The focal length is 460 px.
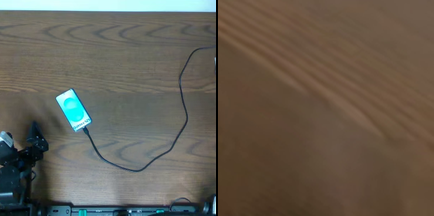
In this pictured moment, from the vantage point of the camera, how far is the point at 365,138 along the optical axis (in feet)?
1.048

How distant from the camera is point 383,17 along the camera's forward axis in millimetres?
429

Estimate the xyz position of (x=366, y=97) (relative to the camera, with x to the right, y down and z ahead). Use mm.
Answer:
(31, -8, 348)

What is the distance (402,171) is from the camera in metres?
0.310

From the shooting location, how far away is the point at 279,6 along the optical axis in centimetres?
39.1

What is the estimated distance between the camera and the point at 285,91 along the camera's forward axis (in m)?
0.327

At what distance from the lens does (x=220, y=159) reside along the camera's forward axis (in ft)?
0.909

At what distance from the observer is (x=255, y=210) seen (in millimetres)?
262

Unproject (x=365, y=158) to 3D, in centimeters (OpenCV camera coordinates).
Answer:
(2.7, 3.3, 30.8)

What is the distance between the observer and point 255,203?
0.265 m

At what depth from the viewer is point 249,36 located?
35.5 cm

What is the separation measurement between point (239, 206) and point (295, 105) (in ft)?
0.275

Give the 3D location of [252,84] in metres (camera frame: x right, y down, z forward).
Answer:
(-0.046, -0.016, 0.322)
